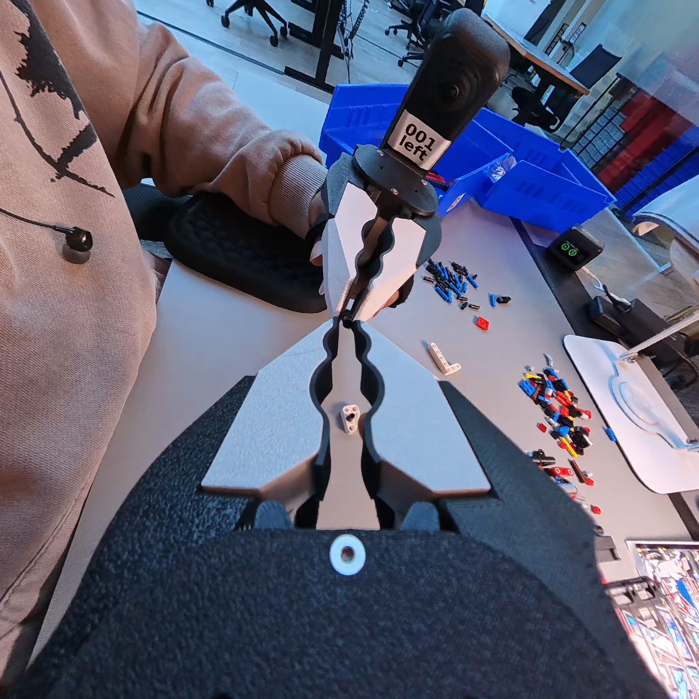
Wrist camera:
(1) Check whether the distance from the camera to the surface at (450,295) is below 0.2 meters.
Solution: No
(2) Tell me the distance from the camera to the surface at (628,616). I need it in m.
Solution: Approximately 0.184 meters
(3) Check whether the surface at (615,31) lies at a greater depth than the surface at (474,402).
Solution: Yes
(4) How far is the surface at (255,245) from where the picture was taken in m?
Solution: Approximately 0.304 meters
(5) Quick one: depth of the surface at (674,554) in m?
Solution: Approximately 0.299 meters
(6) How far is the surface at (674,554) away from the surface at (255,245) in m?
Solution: Approximately 0.533 meters
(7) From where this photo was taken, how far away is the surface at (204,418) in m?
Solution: Approximately 0.081 meters
